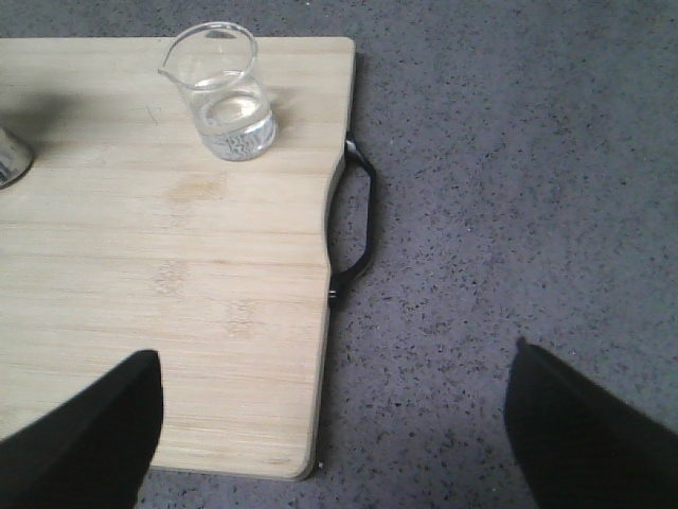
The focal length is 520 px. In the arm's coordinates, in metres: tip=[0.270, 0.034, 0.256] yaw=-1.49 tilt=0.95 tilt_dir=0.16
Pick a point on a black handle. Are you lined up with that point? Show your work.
Black handle: at (340, 280)
Spot straight below the gripper: (381, 487)
Gap right in the picture ≈ -0.014 m
Gap up in the picture ≈ 0.095 m
Picture right, in the arm's axes = (cos(yaw), sin(yaw)) = (cos(-1.49), sin(-1.49)) = (0.081, -0.997)
Picture up, in the arm's axes = (-sin(yaw), cos(yaw)) = (0.997, 0.081)
Move = gap right × picture right + gap up × picture up = -0.014 × (0.081, -0.997) + 0.095 × (0.997, 0.081) = (0.094, 0.022) m
New position = tip + move = (0.270, 0.034) + (0.094, 0.022) = (0.364, 0.056) m
Length of the move = √(0.094² + 0.022²) = 0.097 m
Lined up (within 0.02 m)? 0.097 ≥ 0.02, so no
